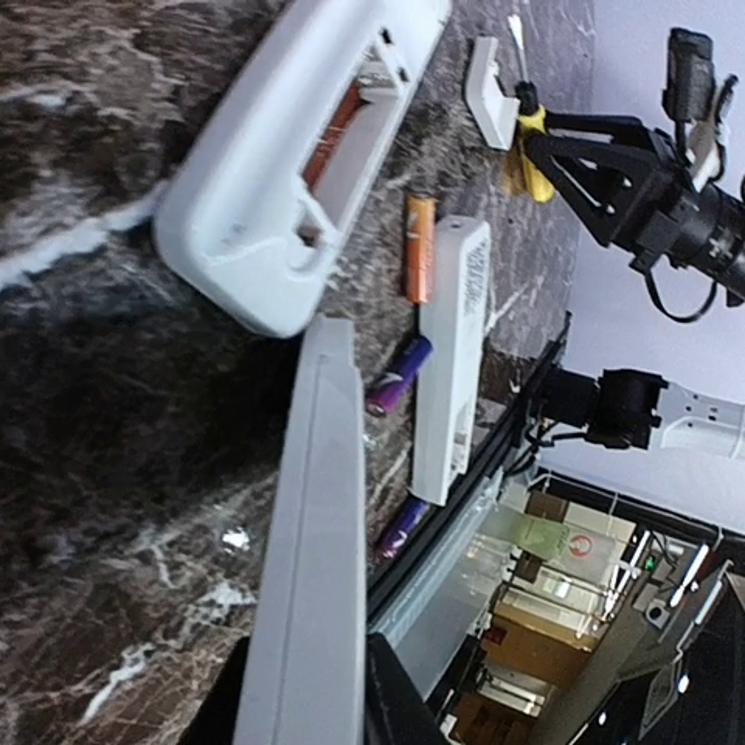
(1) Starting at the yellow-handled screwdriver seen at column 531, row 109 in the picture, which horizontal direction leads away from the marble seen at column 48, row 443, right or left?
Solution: right
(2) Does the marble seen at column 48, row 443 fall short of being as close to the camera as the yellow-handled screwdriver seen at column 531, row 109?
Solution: no
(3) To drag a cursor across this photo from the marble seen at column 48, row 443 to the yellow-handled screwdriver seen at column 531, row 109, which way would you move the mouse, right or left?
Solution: right
